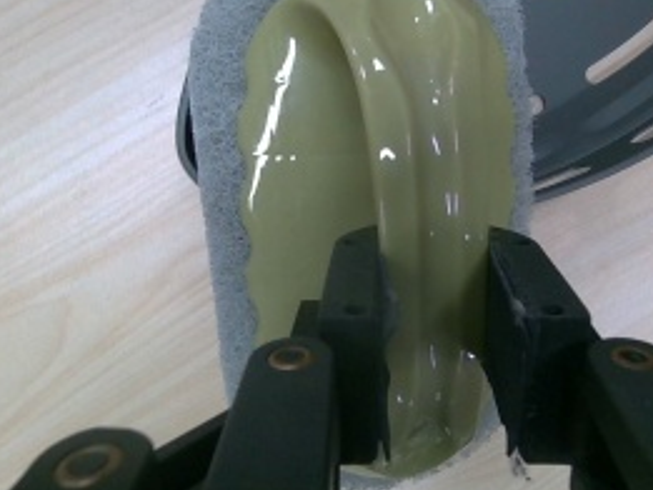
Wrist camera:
In this image, the depth of the point at (143, 41) is roughly 8.6 in.
Along the camera's viewing axis, the point at (371, 418) is 3.0 in out.
The distance between the lens and the point at (68, 371) is 9.7 in.
Measured in 3D, the distance from the point at (261, 146) to the point at (371, 418) is 2.2 in.
From the viewpoint of this photo, the point at (601, 411) is 2.5 in away.
